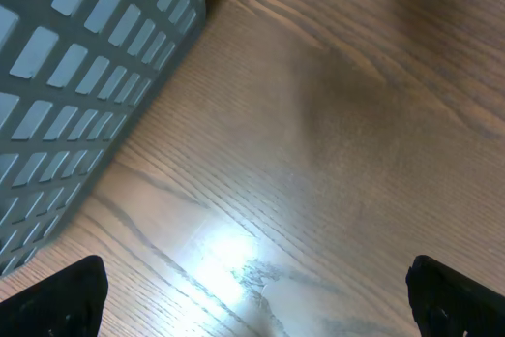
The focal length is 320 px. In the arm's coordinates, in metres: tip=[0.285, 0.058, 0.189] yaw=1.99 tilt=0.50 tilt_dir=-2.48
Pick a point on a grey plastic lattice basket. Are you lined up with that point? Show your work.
Grey plastic lattice basket: pixel (59, 54)
Where the gripper would land: (280, 206)
Offset right in the picture ≈ -0.106 m
Offset up in the picture ≈ 0.091 m
Picture right, in the arm's axes = (cos(yaw), sin(yaw)) = (cos(1.99), sin(1.99)) = (-0.407, 0.913)
Picture up, in the arm's axes = (-sin(yaw), cos(yaw)) = (-0.913, -0.407)
Move = offset right · picture right + offset up · picture up = -0.106 · (-0.407, 0.913) + 0.091 · (-0.913, -0.407) = (-0.040, -0.134) m
Target = tip + move = (0.285, 0.058) + (-0.040, -0.134) = (0.245, -0.076) m
Distance to move = √((-0.040)² + (-0.134)²) = 0.140 m
Lined up (within 0.02 m)? 0.140 ≥ 0.02, so no
